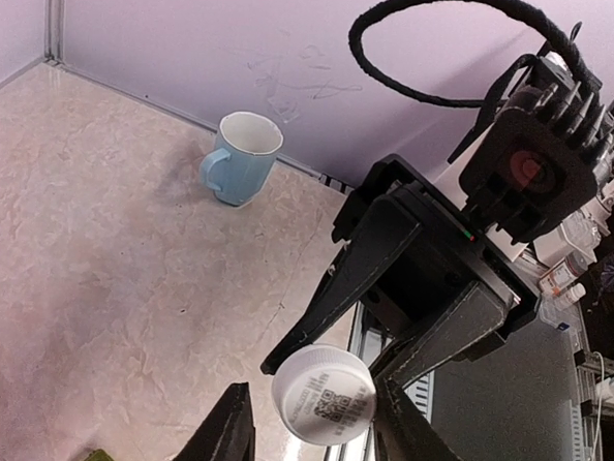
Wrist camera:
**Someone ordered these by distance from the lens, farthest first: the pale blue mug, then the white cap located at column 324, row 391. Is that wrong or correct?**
Correct.

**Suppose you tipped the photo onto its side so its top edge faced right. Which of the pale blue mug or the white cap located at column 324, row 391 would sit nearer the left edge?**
The white cap.

